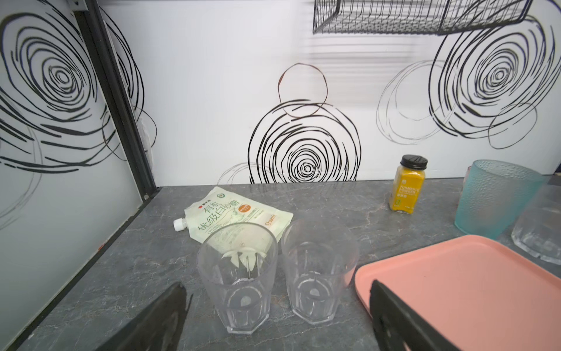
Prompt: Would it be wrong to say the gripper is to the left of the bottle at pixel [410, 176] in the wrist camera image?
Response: no

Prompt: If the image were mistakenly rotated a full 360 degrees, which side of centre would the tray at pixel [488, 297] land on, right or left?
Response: right

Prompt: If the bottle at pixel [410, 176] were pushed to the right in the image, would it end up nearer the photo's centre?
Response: no

